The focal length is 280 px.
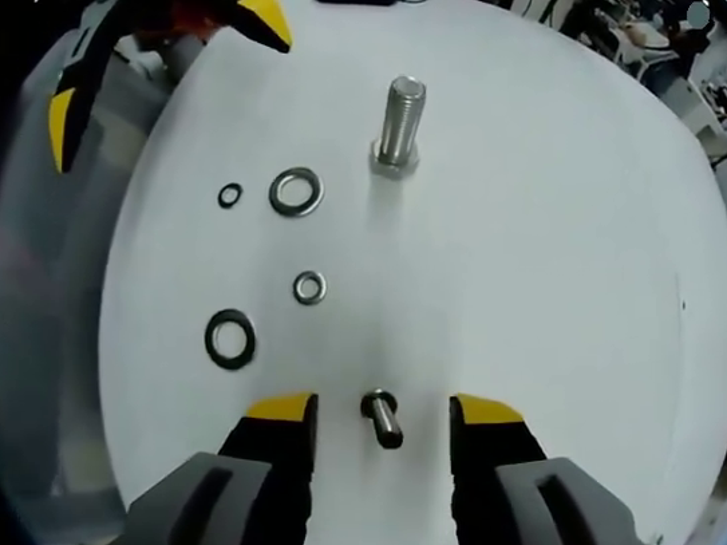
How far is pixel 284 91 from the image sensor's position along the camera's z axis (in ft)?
0.633

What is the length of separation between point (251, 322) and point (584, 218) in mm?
256

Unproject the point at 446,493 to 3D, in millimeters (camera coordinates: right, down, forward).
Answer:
(50, 138, 132)

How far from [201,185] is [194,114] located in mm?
85

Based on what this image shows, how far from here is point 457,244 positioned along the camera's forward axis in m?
0.167

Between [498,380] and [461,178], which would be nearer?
[498,380]

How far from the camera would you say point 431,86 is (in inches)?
7.83

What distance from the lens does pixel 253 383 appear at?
0.477ft

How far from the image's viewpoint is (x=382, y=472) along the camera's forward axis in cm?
13.6

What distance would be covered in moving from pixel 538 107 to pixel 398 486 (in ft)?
1.091

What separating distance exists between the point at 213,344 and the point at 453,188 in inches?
7.08

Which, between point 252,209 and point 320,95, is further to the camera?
point 320,95

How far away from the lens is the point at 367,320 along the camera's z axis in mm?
156

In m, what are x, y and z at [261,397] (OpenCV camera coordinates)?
(-0.058, 0.071, 0.144)

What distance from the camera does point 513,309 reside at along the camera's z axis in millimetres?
159

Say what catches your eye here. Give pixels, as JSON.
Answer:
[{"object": "small bolt", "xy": [382, 419]}]

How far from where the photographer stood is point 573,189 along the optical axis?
18.3 cm

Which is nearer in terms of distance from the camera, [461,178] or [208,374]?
[208,374]
